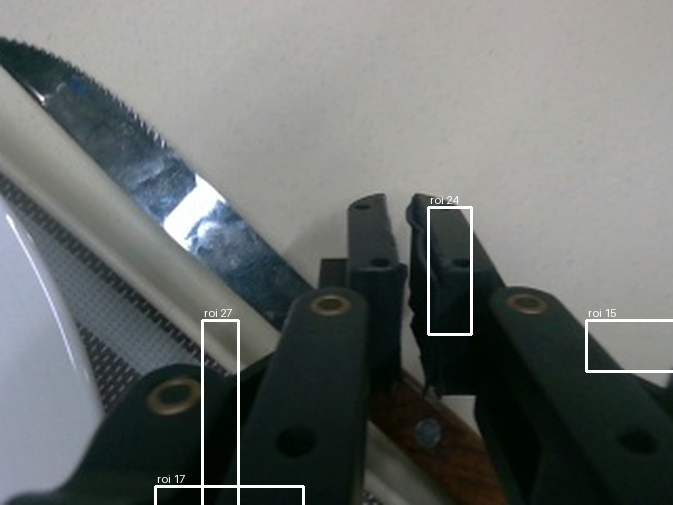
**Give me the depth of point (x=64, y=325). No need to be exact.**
8 cm

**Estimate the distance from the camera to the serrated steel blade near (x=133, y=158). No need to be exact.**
12 cm

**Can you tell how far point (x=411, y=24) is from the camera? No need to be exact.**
13 cm

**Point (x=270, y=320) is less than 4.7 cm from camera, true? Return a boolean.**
false

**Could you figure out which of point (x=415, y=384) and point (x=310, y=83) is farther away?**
point (x=310, y=83)

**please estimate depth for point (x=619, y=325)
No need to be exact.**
11 cm

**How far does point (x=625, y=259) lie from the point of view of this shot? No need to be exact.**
12 cm

